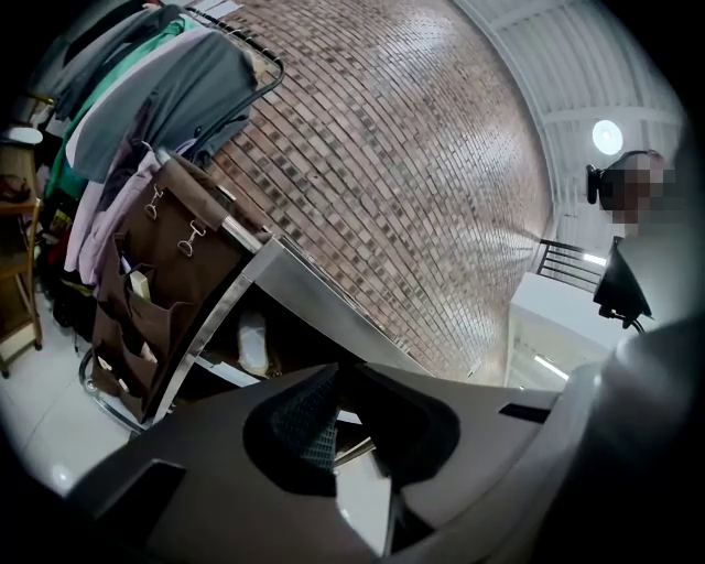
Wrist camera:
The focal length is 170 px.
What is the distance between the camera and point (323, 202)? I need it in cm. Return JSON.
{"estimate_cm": 72.4}
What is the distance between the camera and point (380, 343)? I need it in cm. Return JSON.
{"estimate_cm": 38.1}
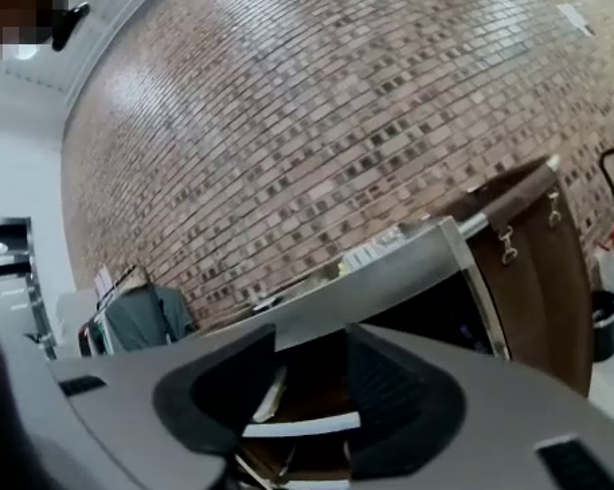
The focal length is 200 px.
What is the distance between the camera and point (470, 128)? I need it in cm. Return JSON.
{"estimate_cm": 60.7}
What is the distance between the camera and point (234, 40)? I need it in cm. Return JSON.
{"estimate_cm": 84.8}
